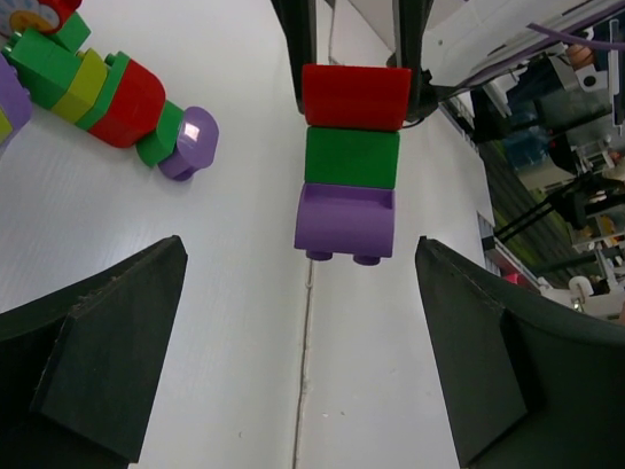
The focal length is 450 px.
[request] Seen from the wrist camera, should the robot steer its gripper left or right to retreat from the small purple plastic brick at pixel (193, 154)?
[reply] right
[request] Measuring the small purple plastic brick at pixel (193, 154)'s sideways offset from the gripper along the camera's right-to-left axis, is it positive or negative?
[reply] positive
